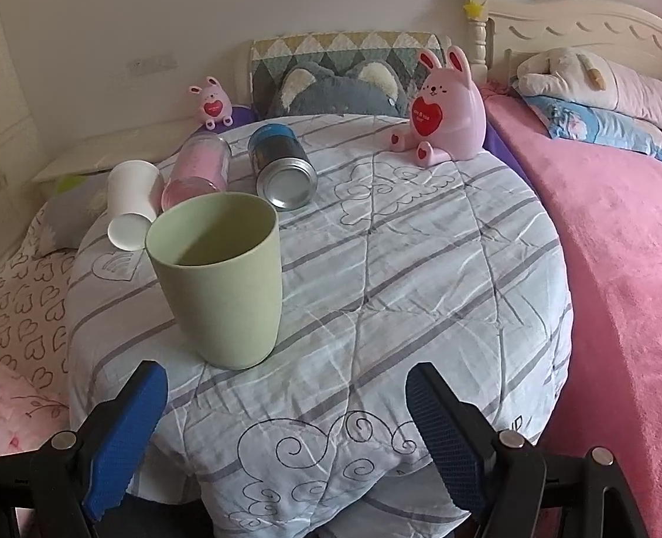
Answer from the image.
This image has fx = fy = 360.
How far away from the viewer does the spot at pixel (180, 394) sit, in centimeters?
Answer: Approximately 22.2 centimeters
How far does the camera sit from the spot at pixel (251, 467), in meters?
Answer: Approximately 0.202 meters
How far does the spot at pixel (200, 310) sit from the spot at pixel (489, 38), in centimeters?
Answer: Approximately 137.2 centimeters
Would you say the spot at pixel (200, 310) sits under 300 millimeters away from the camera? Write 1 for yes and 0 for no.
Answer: 1
